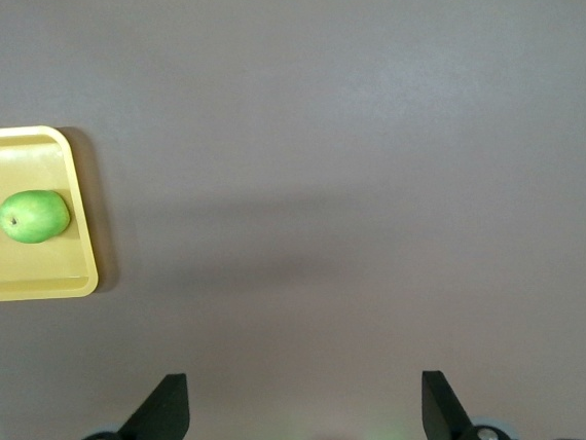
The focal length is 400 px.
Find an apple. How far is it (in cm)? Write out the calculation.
Location: (34, 215)
Endpoints: (35, 190), (35, 243)
Apparent span = 243 - 190 = 53 px
True span ≈ 7.6 cm
Distance from the camera = focal length * true span / apparent span = 400 * 7.6 / 53 = 57.4 cm
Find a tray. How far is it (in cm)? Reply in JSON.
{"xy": [46, 281], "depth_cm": 64.9}
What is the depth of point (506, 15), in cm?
53.1
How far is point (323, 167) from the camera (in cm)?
59.2
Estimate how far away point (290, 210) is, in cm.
61.1
